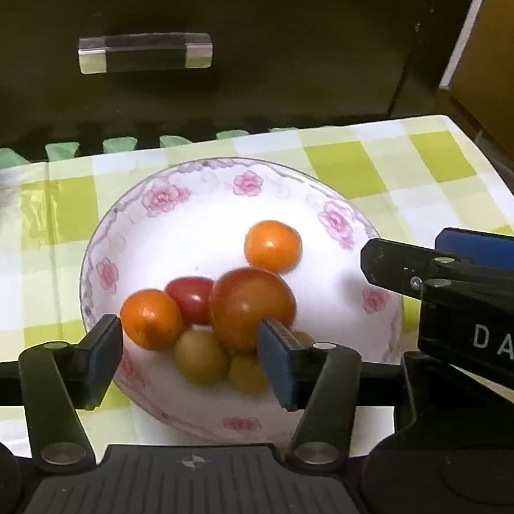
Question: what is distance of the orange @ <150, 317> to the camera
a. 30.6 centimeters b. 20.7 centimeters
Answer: b. 20.7 centimeters

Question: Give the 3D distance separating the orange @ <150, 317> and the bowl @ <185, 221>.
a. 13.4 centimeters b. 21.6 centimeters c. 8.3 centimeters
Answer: c. 8.3 centimeters

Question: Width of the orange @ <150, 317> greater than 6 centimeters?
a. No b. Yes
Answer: a. No

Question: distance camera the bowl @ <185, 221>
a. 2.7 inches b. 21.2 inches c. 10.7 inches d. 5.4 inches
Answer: c. 10.7 inches

